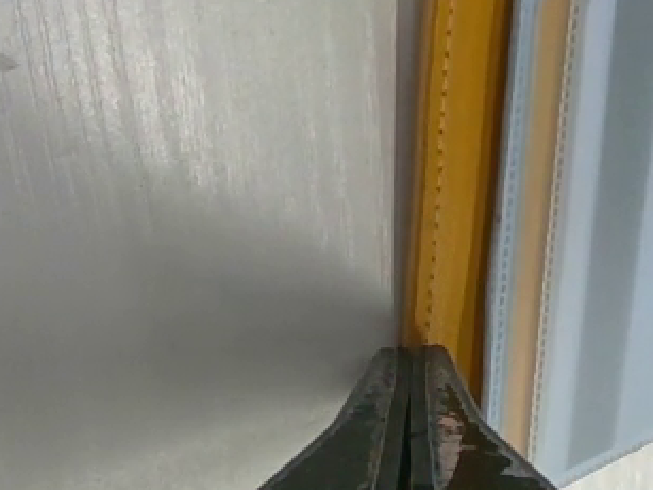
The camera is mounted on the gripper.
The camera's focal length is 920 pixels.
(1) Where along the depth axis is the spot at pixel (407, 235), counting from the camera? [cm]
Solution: 14.3 centimetres
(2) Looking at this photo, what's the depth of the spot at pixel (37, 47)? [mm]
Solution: 109 millimetres
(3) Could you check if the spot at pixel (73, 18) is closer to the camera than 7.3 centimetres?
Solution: nope
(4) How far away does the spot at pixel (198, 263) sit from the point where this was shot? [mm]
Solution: 127 millimetres
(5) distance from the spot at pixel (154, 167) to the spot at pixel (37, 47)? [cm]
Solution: 2.0 centimetres
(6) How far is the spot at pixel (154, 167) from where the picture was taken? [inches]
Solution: 4.7 inches
